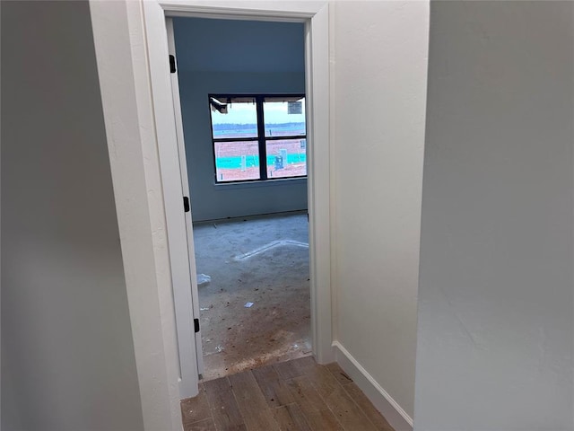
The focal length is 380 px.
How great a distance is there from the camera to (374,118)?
1729 mm

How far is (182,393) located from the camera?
6.91ft

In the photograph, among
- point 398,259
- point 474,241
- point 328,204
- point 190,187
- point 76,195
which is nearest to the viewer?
point 474,241

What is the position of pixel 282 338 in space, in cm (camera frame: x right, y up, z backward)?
(-3, -87, -267)

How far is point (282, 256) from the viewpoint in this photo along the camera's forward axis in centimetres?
436

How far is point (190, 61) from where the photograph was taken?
5.12 meters

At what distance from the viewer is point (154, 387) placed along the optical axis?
0.89 m

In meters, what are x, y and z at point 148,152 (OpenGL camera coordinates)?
(-0.53, 0.24, -1.46)

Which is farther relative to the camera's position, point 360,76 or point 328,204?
point 328,204

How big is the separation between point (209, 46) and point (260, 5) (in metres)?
3.32

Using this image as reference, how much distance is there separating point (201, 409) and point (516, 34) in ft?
6.97

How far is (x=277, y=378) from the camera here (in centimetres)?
225

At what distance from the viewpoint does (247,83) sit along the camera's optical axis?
567 cm

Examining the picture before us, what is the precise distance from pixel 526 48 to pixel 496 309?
1.14 feet

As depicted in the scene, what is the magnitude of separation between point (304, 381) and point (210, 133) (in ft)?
14.1

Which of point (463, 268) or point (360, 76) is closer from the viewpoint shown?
point (463, 268)

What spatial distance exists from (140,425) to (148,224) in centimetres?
47

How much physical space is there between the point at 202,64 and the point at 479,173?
5.31 meters

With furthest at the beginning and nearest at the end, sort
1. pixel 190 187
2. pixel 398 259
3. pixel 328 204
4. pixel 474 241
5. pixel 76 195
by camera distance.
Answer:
pixel 190 187 → pixel 328 204 → pixel 398 259 → pixel 76 195 → pixel 474 241

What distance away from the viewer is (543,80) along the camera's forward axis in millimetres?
453

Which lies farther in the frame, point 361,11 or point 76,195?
point 361,11

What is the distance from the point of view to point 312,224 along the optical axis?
7.24 ft

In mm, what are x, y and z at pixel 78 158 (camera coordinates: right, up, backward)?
(-385, 105, -699)
